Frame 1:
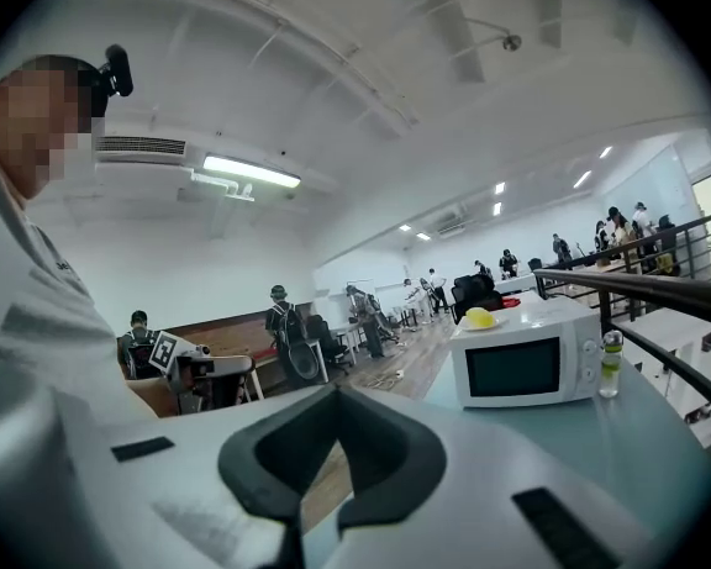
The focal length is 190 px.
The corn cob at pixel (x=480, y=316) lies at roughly 0.50 m from the camera.
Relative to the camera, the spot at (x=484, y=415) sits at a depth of 0.43 m.
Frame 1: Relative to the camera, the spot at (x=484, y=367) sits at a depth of 0.45 m.
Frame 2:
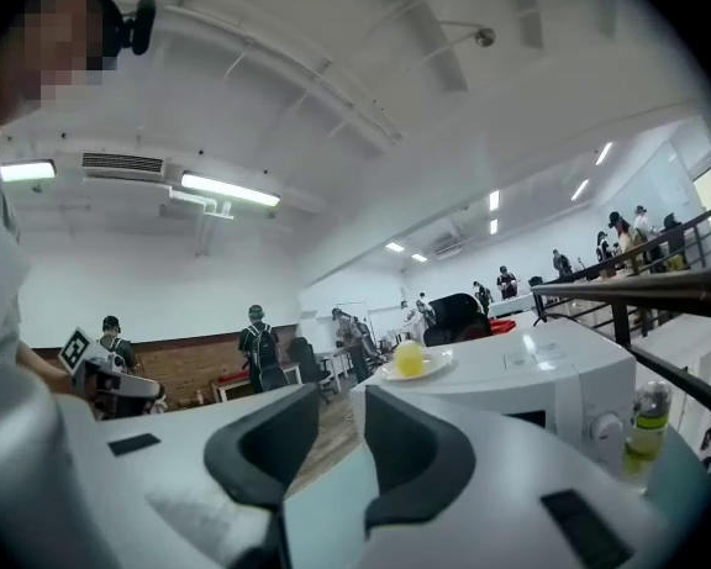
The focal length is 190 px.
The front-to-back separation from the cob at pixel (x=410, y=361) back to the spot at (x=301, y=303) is 3.36 m.
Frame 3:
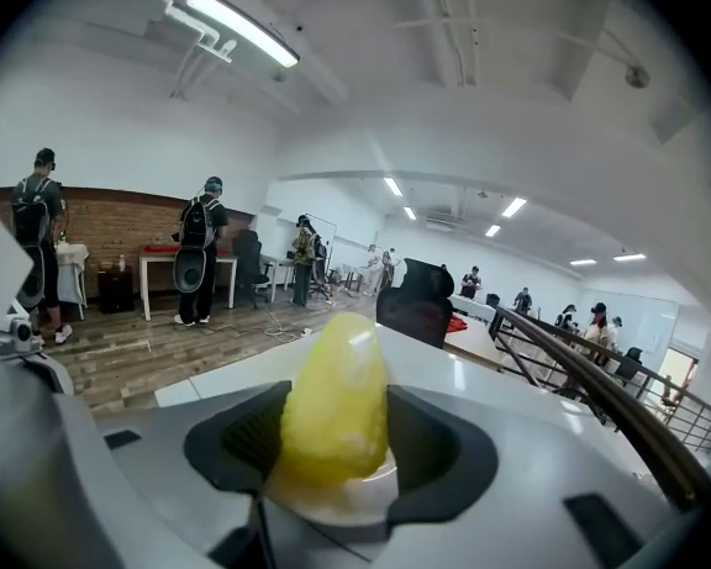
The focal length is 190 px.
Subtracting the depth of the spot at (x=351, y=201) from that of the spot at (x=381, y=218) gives 0.72 m.
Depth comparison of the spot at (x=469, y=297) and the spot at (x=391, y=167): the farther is the spot at (x=469, y=297).
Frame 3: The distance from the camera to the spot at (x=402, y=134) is 1.77 m.
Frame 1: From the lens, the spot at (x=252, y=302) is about 2.79 m away.
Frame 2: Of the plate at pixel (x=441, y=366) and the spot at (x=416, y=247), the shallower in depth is the plate at pixel (x=441, y=366).
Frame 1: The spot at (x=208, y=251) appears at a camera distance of 2.41 m.
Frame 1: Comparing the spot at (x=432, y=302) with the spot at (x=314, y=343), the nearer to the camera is the spot at (x=314, y=343).
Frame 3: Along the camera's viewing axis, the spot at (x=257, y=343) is 1.75 m out.
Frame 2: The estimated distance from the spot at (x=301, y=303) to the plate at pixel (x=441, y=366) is 3.59 m.
